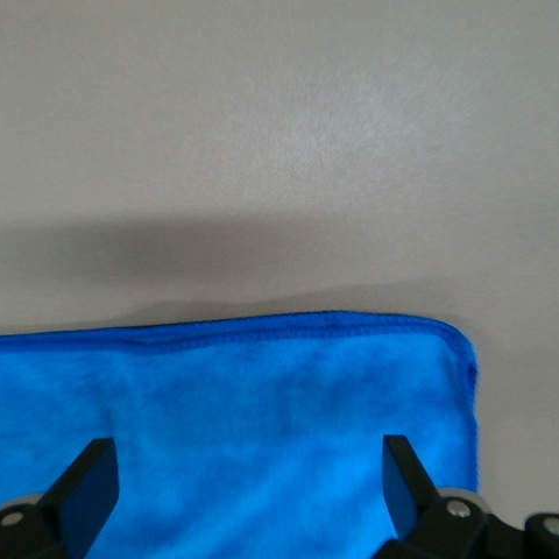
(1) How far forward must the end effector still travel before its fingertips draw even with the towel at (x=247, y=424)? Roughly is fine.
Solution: About 0.06 meters
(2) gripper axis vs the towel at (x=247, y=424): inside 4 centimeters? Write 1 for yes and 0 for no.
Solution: 1
